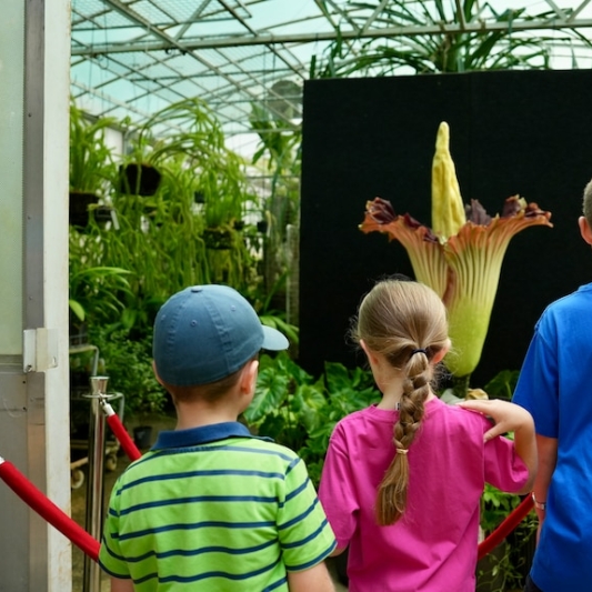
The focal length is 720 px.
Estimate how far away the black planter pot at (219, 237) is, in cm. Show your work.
Edges: (202, 239), (233, 239)
Physical size ≈ 20.2 cm
Apparent size = 233 - 202 = 31 px
Distance = focal length · physical size / apparent size = 720 · 20.2 / 31 = 469.2 cm
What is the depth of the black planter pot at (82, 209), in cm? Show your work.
Edges: (83, 192), (83, 227)
Physical size ≈ 17.8 cm
Apparent size = 227 - 192 = 35 px
Distance = focal length · physical size / apparent size = 720 · 17.8 / 35 = 366.2 cm
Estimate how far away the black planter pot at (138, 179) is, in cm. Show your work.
Edges: (119, 179), (161, 179)
Physical size ≈ 25.0 cm
Apparent size = 161 - 119 = 42 px
Distance = focal length · physical size / apparent size = 720 · 25.0 / 42 = 428.6 cm
